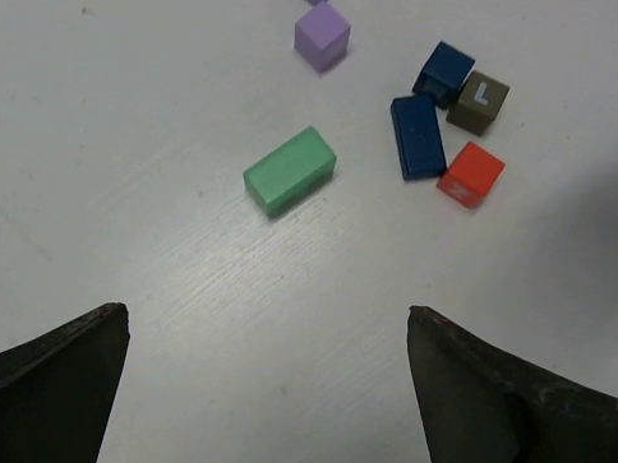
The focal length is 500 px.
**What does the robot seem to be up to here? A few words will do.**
picking up coloured blocks

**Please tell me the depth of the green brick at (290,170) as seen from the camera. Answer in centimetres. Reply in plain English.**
The distance from the camera to the green brick at (290,170) is 34.1 cm.

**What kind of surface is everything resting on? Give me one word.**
table

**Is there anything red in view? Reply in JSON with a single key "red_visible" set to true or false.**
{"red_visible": true}

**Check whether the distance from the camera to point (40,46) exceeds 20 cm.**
yep

